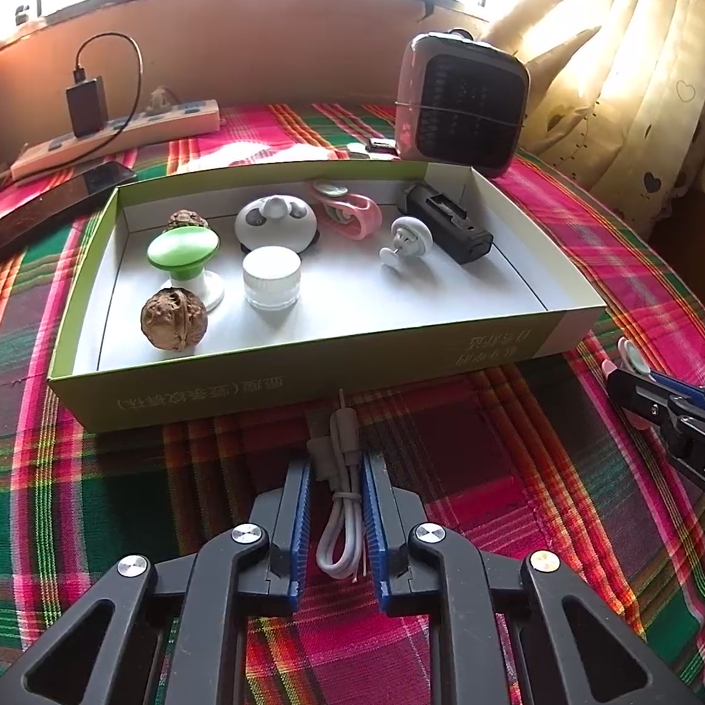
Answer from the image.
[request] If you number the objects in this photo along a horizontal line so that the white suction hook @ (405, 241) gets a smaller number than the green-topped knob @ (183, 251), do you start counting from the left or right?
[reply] Right.
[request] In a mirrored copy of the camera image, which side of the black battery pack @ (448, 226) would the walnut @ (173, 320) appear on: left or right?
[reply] Right.
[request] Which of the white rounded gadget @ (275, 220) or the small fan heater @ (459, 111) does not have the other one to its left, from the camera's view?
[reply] The white rounded gadget.
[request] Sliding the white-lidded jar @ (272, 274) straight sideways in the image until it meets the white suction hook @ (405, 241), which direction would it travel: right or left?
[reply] Right.
